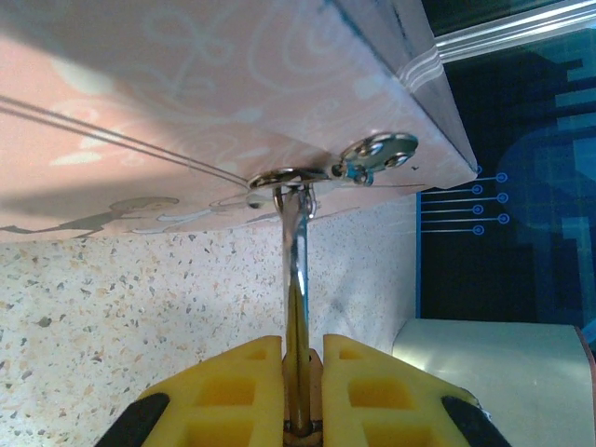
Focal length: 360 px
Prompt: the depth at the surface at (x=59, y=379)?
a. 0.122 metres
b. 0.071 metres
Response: a

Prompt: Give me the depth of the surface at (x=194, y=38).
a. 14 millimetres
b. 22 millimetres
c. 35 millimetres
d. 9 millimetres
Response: c

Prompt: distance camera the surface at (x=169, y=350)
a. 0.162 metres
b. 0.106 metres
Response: a

